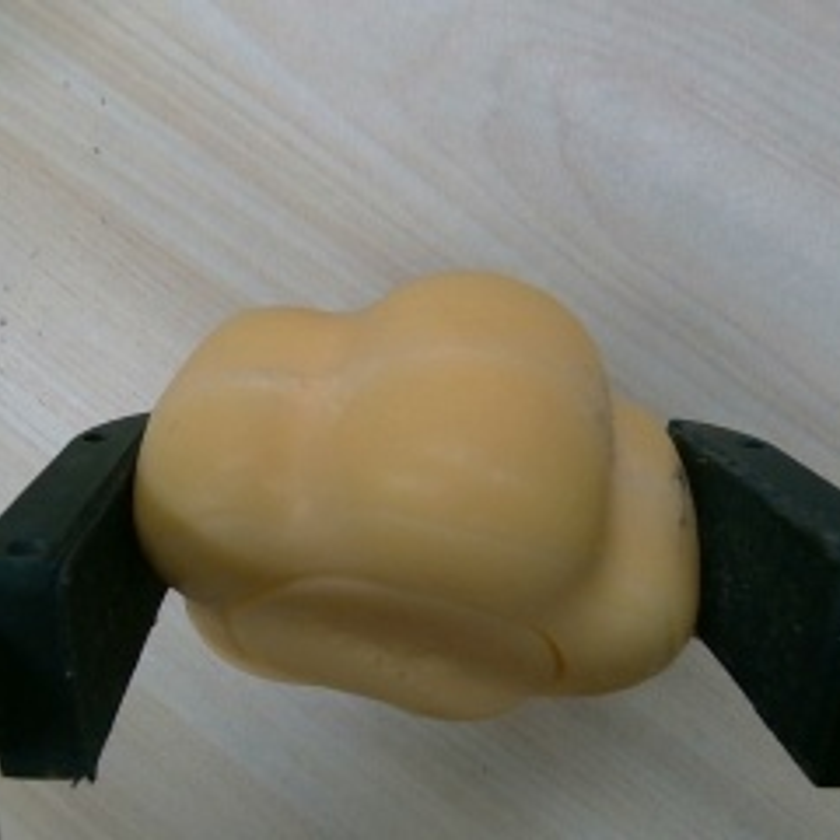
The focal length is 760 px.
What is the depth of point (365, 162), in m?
0.154
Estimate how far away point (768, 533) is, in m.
0.076
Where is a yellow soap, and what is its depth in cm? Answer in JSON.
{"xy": [414, 523], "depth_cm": 6.8}
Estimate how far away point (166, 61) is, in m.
0.161
